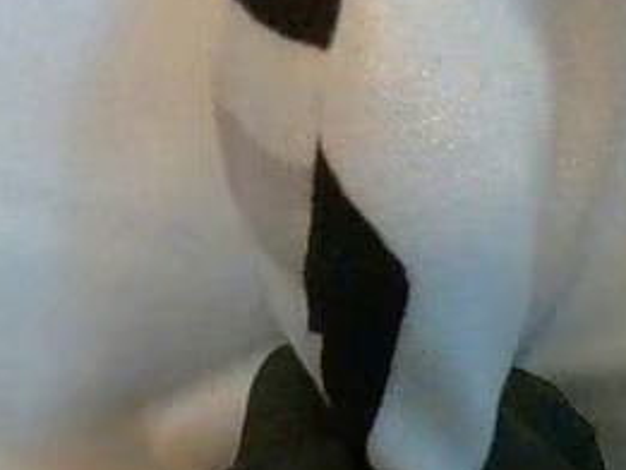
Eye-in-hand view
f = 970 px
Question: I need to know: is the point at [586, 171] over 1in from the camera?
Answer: yes

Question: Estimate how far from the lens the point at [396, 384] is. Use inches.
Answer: 2.3

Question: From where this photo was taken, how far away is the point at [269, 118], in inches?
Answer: 2.7

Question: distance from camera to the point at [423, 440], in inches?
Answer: 2.4

